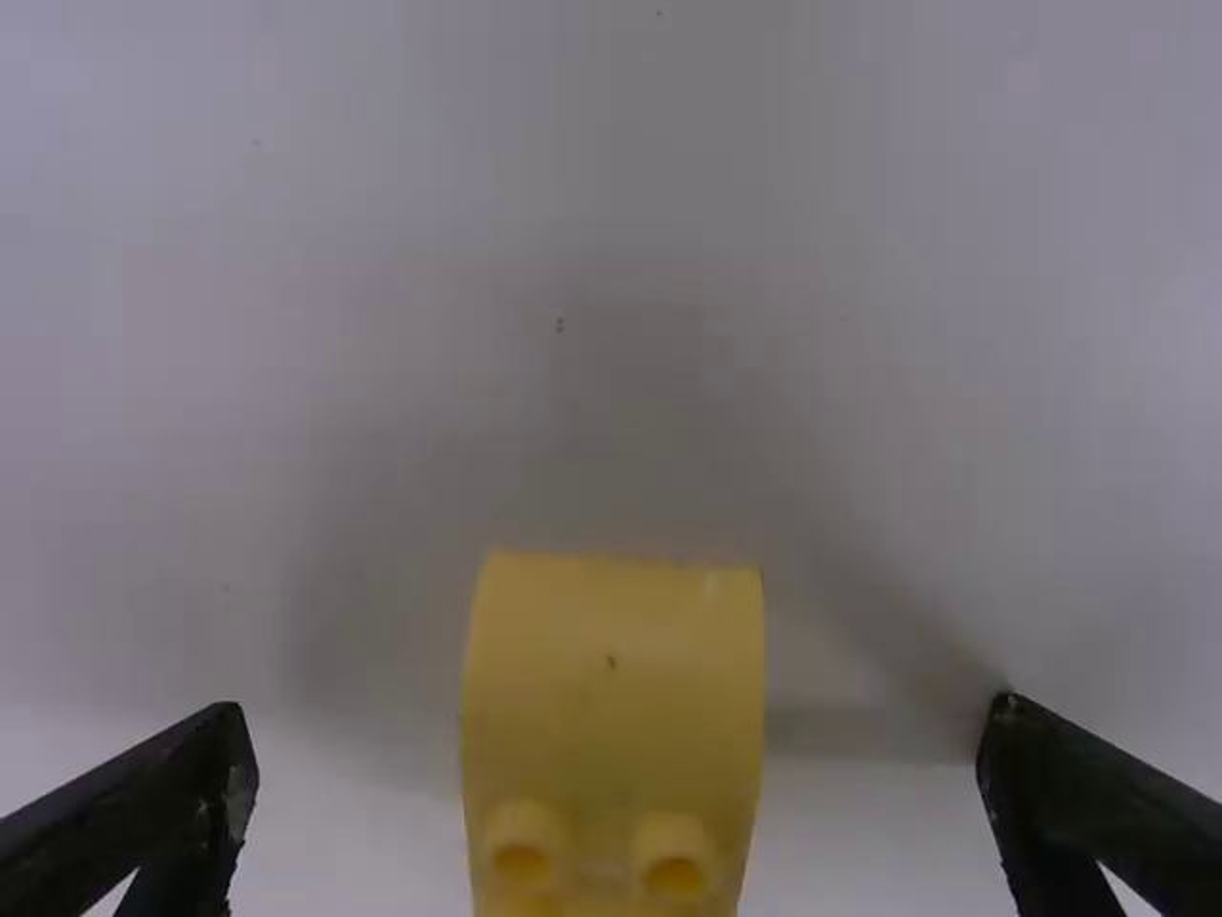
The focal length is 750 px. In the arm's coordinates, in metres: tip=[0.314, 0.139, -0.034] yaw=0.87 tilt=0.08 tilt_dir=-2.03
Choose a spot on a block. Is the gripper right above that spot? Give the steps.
Block: at (611, 709)
Spot straight below the gripper: (619, 741)
Gap right in the image ≈ 0.000 m
Gap up in the image ≈ 0.017 m
Image right, in the arm's axes = (cos(yaw), sin(yaw)) = (cos(0.87), sin(0.87)) = (0.645, 0.764)
Image up, in the arm's axes = (-sin(yaw), cos(yaw)) = (-0.764, 0.645)
Move = gap right * image right + gap up * image up = 0.000 * (0.645, 0.764) + 0.017 * (-0.764, 0.645) = (-0.013, 0.011) m
Target = tip + move = (0.314, 0.139) + (-0.013, 0.011) = (0.301, 0.150) m
Length of the move = sqrt((-0.013)^2 + 0.011^2) = 0.017 m
Lined up (within 0.02 m)? 0.017 < 0.02, so yes
